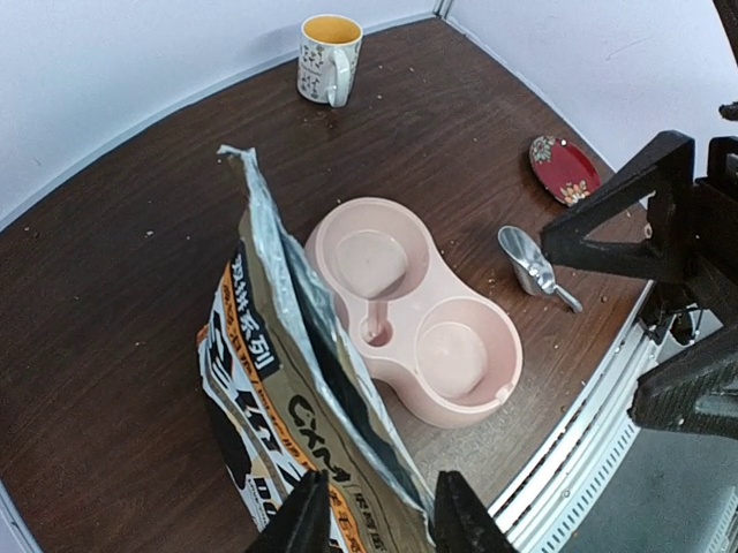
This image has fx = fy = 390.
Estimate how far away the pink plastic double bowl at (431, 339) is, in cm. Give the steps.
True size ≈ 28.4 cm
Edges: (324, 219), (496, 408)
Size in the image = √((496 - 324)² + (408 - 219)²) = 256 px
Depth = focal length · true size / size in the image = 390 · 28.4 / 256 = 43.3 cm
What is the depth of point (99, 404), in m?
0.35
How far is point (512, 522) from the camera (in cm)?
39.7
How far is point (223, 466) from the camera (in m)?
0.36
